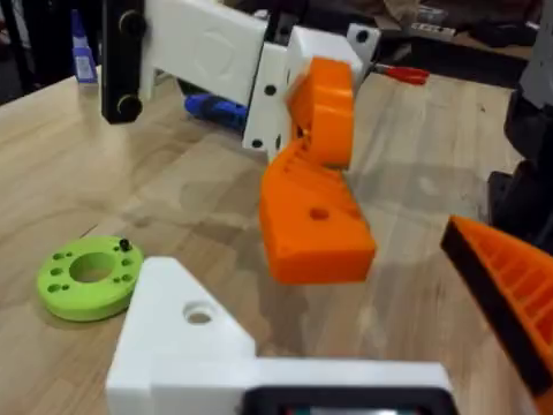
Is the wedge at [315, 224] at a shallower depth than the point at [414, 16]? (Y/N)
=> Y.
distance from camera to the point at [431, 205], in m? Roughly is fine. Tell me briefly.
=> The camera sees the point at [431, 205] at a depth of 0.52m.
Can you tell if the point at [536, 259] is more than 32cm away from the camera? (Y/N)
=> N.
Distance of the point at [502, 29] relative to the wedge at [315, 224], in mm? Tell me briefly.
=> The segment joining the wedge at [315, 224] and the point at [502, 29] has a length of 1677mm.
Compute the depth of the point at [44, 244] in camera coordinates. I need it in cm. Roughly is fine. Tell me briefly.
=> The point at [44, 244] sits 40cm from the camera.
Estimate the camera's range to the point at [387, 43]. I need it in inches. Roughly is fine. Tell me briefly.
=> The point at [387, 43] has a depth from the camera of 62in.
